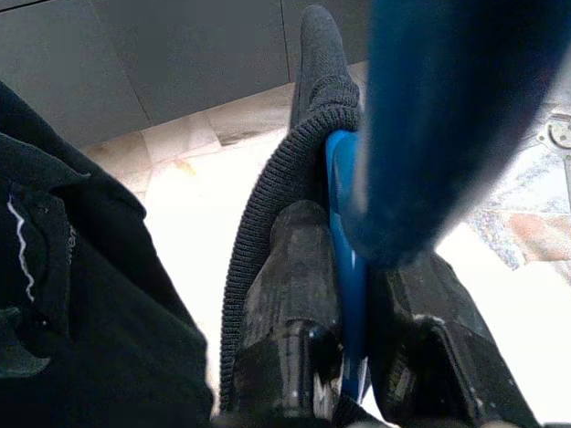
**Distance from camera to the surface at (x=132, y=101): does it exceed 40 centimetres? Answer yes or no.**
Yes.

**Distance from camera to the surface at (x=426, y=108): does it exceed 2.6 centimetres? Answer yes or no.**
Yes.

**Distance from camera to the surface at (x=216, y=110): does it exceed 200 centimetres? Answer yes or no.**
No.

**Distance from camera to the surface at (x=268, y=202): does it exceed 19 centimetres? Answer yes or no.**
No.

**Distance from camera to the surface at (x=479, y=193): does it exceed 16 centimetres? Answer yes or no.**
No.

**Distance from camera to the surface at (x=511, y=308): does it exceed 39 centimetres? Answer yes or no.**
Yes.

